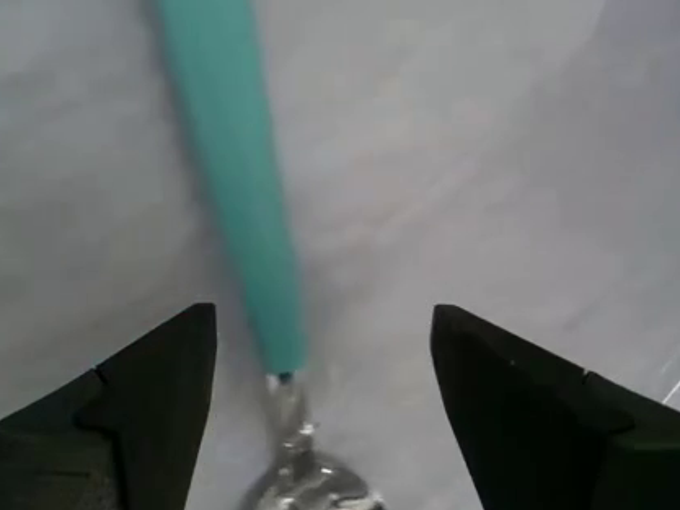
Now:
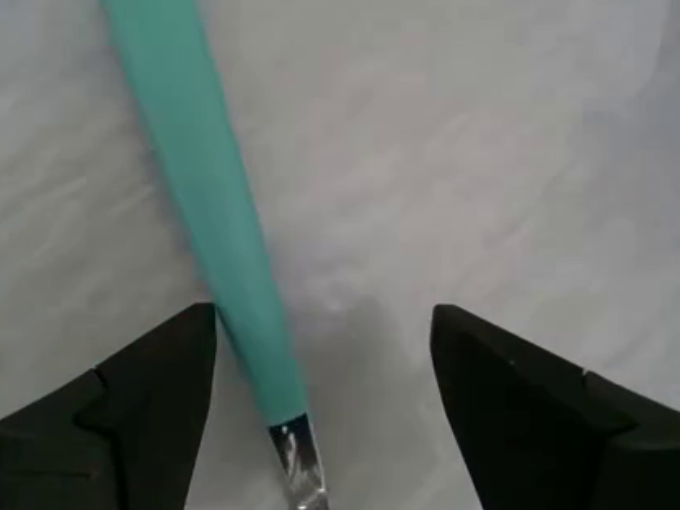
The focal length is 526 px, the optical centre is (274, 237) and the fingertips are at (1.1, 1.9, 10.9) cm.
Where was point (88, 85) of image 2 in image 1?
[109, 6]
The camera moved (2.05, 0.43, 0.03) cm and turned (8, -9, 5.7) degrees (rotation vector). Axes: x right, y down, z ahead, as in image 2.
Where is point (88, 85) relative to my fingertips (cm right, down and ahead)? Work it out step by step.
Same point in image 1: (109, 6)
Lens distortion: small
With the camera's turn undone = (109, 6) rotated by (-8, 9, -5.7) degrees = (185, 108)
Disparity in x = 185 - 88 = 97 px
Pixels from centre = 185 - 274 = -89 px
Depth = (focal length * move right - pixels from centre * move ahead) / disparity = (526 * 2.05 - (-89) * 0.03) / 97 = (1078.3 - (-2.67)) / 97 = 1080.97 / 97 = 11.1 cm
Right of the camera = (x - centre x) * depth / focal length = (88 - 274) * 11.1 / 526 = -3.9 cm
Down from the camera = (y - centre y) * depth / focal length = (85 - 237) * 11.1 / 526 = -3.2 cm
From the fingertips = (right, down, depth) - fingertips = (-3.9, -3.2, 11.1) - (1.1, 1.9, 10.9) = (-5.0, -5.1, 0.2) cm
Between the fingers? no
